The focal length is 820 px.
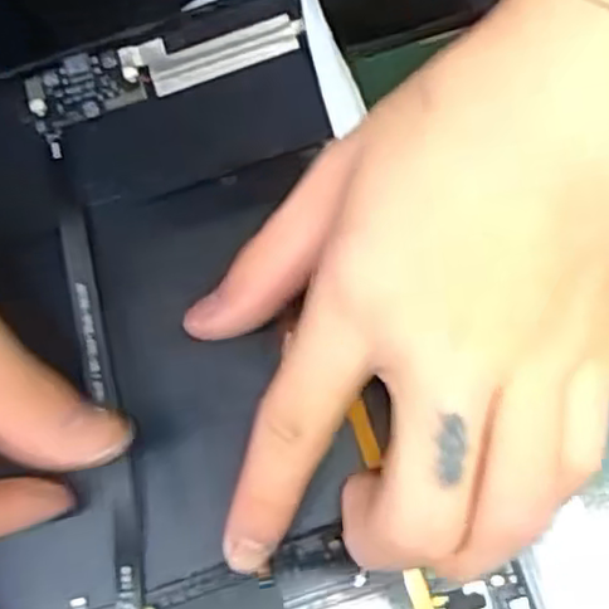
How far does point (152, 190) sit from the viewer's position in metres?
0.265

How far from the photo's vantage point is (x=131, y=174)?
26.5 centimetres

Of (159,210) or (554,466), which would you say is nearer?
(554,466)

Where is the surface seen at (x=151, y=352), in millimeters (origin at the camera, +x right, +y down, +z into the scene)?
(-46, 15, 251)

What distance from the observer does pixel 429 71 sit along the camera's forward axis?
20.8cm

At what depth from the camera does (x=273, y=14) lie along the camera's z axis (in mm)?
273

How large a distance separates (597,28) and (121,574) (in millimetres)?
184

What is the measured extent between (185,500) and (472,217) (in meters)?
0.117

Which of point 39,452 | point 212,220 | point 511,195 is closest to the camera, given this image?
point 511,195

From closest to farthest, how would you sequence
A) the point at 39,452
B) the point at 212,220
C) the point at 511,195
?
the point at 511,195 → the point at 39,452 → the point at 212,220

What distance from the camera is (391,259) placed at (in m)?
0.193

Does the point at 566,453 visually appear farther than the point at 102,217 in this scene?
No

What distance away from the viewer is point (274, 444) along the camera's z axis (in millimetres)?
211

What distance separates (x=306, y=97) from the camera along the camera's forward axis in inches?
10.39

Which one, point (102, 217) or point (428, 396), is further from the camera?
point (102, 217)

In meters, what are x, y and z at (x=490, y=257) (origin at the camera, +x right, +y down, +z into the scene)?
(0.043, -0.011, 0.186)

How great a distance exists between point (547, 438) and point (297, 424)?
62 mm

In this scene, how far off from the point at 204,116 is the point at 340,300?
10.0 cm

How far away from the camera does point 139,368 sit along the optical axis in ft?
0.818

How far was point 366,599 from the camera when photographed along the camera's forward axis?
220mm

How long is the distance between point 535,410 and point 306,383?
5.6 cm

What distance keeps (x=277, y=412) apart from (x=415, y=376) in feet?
0.136

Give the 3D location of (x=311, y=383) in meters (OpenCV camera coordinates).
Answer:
(0.002, 0.020, 0.205)
